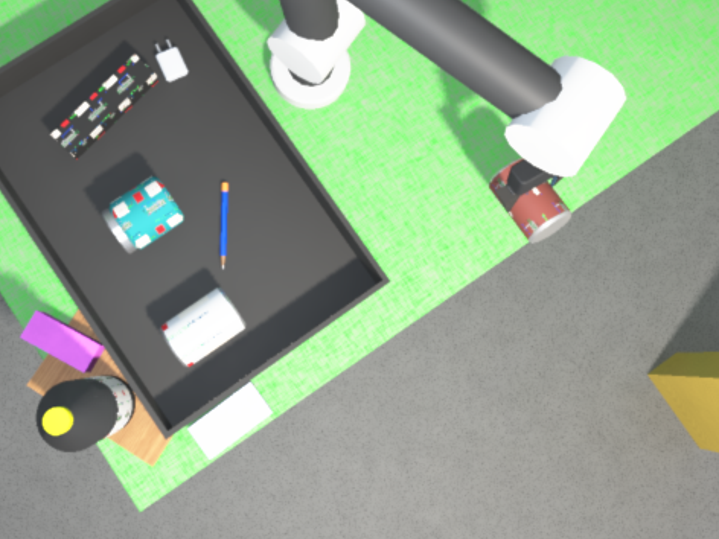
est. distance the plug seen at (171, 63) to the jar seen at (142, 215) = 0.27 m
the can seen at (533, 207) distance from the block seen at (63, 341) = 0.71 m
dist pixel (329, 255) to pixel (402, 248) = 0.12 m
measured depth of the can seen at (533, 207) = 1.18 m
